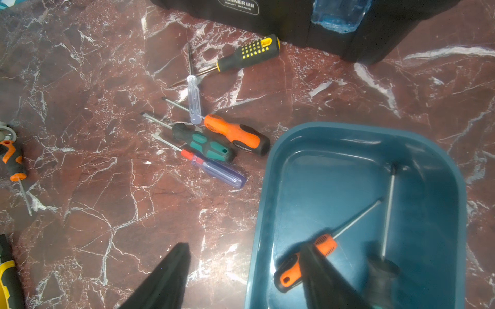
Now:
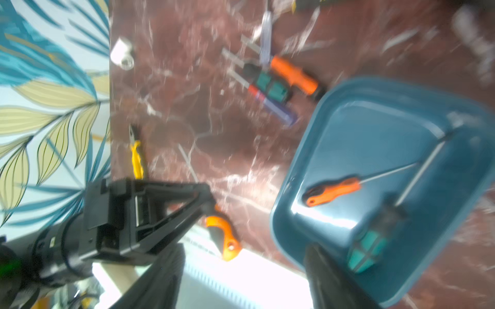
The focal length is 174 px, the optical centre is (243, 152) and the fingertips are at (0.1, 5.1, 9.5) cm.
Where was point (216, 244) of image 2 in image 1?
out of view
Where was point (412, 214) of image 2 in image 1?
[400, 263]
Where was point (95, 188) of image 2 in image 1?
out of view
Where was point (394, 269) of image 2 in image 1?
out of view
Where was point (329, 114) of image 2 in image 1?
[279, 167]
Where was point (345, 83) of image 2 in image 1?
[290, 131]
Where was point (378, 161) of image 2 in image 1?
[342, 207]
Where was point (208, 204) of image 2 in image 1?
out of view
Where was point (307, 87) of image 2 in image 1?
[250, 143]
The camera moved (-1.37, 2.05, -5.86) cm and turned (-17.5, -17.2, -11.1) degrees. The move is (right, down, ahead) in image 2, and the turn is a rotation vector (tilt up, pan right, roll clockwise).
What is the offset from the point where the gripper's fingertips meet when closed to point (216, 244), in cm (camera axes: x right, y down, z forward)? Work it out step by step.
Match in image 1: out of view, so can't triangulate
Depth ≈ 17.3 cm
Right of the camera ≈ -2.7 cm
Down from the camera ≈ 8.5 cm
Offset = (right, down, depth) - fingertips = (-2.7, 8.5, 17.3) - (0.1, 5.1, 9.5) = (-2.8, 3.4, 7.8) cm
Would the fingertips close on that exact spot? no
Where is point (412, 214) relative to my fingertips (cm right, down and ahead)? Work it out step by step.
Match in image 1: (400, 263)
Lens distortion: small
Without the rotation = (400, 263) rotated by (17.5, 17.2, 11.1) degrees = (455, 259)
Disparity in y = 259 - 214 = 45 px
Pixels from centre = 259 - 152 = 107 px
Depth = (focal length × move down - pixels from centre × move ahead) / disparity = (174 × 2.05 - 107 × (-5.86)) / 45 = (356.7 - (-627.02)) / 45 = 983.72 / 45 = 21.9 cm
Right of the camera ≈ 21.4 cm
Down from the camera ≈ 7.4 cm
Offset = (right, down, depth) - fingertips = (21.4, 7.4, 21.9) - (0.1, 5.1, 9.5) = (21.3, 2.3, 12.4) cm
Would the fingertips close on that exact spot? no
